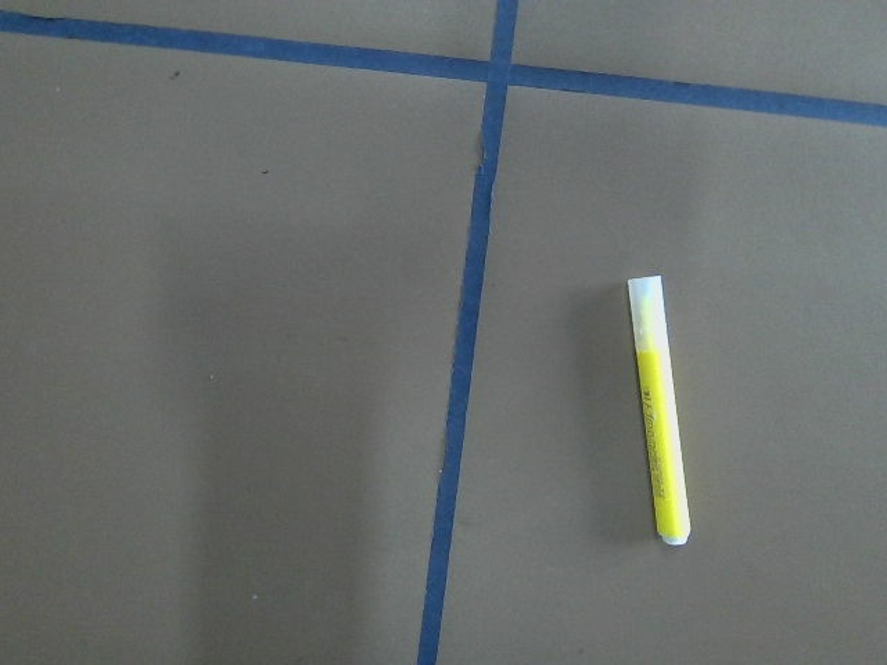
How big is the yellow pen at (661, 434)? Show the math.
True span ≈ 13.5 cm
Edge pixels: (643, 277), (675, 545)
Apparent span = √((675 − 643)² + (545 − 277)²) = 270 px
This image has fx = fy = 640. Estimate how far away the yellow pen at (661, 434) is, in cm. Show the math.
Depth = focal length × true span / apparent span = 640 × 13.5 / 270 = 32.0 cm
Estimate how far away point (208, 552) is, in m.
0.333
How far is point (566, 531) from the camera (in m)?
0.328
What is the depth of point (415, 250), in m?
0.321
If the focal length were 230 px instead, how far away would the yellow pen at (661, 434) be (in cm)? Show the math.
Depth = focal length × true span / apparent span = 230 × 13.5 / 270 = 11.5 cm
